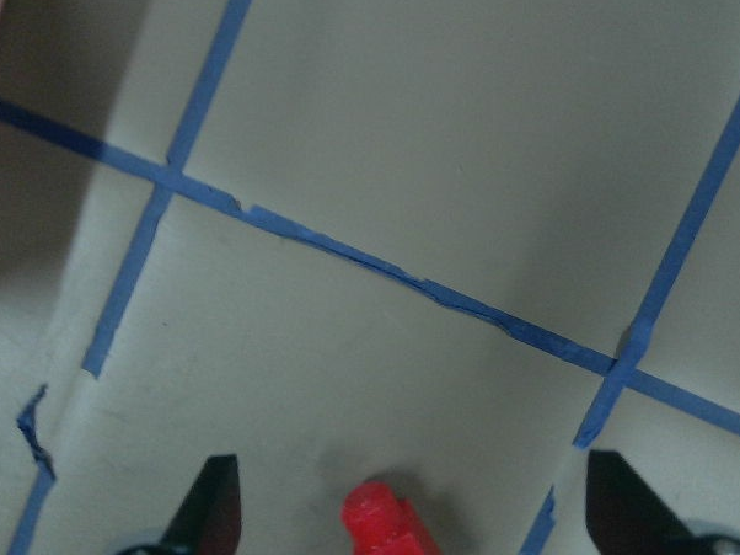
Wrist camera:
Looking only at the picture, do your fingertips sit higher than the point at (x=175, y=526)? yes
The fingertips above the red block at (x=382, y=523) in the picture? yes
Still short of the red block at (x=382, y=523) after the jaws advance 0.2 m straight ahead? no
